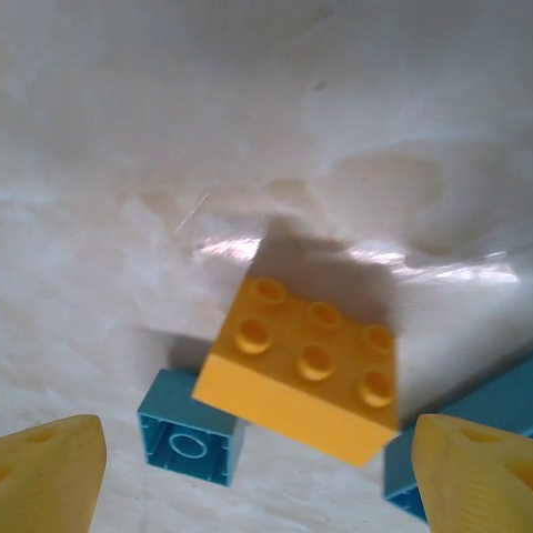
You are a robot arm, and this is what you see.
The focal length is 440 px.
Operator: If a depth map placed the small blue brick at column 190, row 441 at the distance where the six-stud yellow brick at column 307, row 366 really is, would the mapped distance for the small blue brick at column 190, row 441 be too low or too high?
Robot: too low
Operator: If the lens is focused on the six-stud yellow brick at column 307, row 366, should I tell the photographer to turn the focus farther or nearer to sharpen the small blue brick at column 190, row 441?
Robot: farther
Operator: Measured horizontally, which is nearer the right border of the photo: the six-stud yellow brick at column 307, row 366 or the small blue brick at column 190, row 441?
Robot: the six-stud yellow brick
